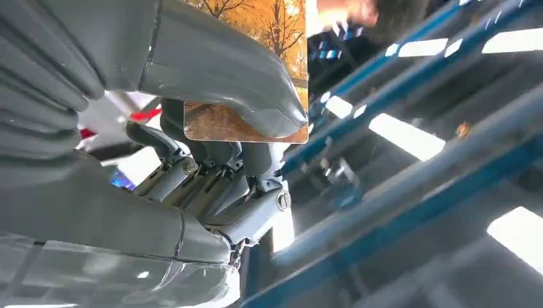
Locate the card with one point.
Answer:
(272, 22)

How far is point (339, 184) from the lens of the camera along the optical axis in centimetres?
216.9
